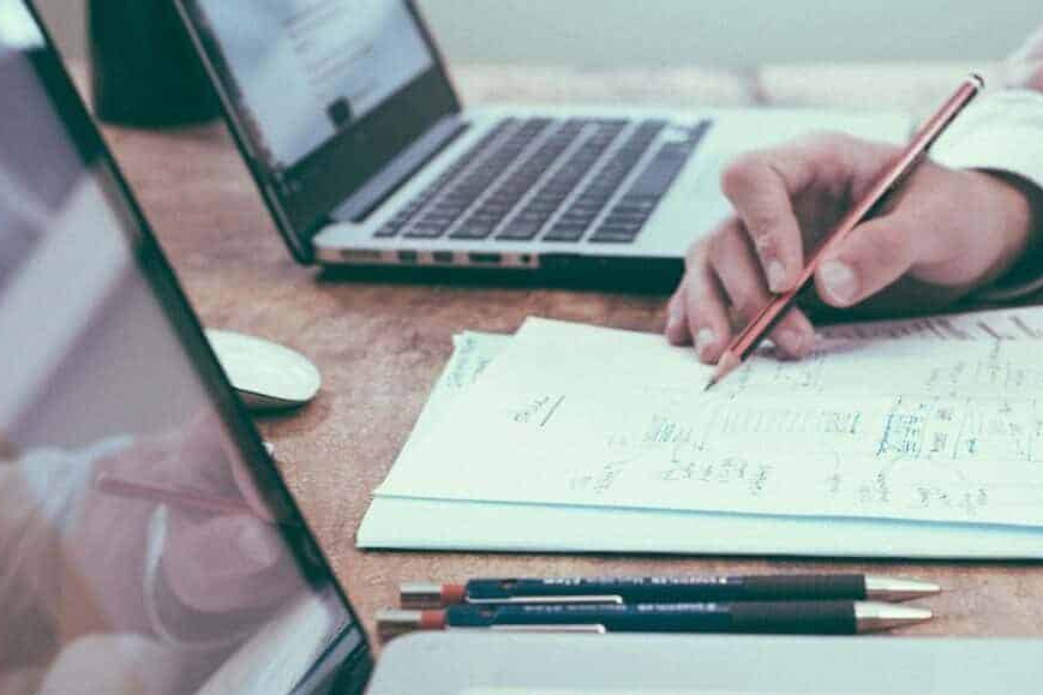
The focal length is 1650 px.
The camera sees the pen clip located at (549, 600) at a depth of 0.43m.
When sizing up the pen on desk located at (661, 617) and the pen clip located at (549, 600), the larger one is the pen on desk.
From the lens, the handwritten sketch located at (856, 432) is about 0.51m away.
